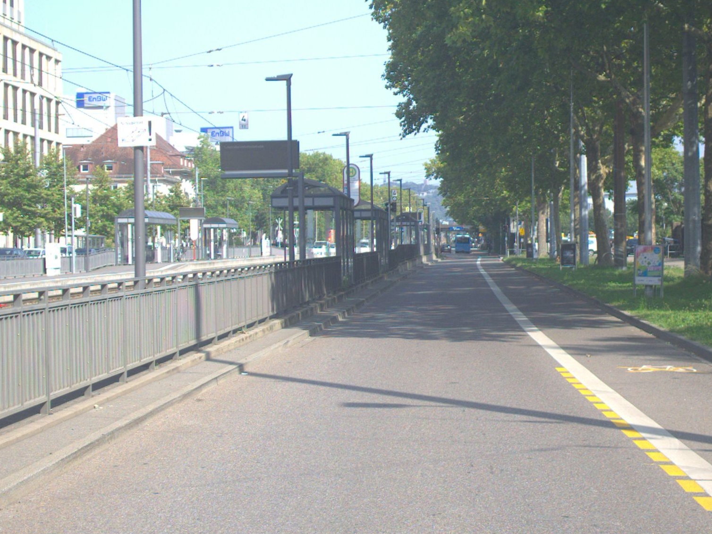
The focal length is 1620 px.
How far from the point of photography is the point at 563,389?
685 inches

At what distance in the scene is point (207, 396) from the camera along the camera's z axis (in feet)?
51.1

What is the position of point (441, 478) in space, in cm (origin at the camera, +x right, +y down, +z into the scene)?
(57, 141, 1091)

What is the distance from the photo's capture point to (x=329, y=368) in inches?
808

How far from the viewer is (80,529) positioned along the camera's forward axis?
8.83 m

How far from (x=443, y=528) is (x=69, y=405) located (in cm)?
450

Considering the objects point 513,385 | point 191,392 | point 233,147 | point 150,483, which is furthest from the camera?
point 233,147

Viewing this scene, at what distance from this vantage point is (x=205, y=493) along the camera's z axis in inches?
393

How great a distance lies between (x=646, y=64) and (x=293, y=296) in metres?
27.5

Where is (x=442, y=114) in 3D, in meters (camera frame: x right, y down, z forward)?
(2.94, -5.16, 55.06)

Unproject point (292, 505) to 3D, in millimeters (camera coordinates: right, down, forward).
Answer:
(-377, 1418, 9677)

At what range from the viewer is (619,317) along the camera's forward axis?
1281 inches

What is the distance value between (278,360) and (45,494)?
37.7 ft

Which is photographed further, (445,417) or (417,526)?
(445,417)

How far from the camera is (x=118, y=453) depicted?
1163cm

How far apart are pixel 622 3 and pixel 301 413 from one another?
2454cm

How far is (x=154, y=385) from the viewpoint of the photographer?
15.8 metres

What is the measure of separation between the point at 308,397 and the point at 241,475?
18.0 ft

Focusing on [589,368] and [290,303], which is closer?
[589,368]

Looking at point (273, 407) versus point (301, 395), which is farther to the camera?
point (301, 395)

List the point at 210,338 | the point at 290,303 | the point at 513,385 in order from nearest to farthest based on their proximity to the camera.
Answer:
the point at 513,385 → the point at 210,338 → the point at 290,303

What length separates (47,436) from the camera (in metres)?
11.6

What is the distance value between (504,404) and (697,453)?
3646mm
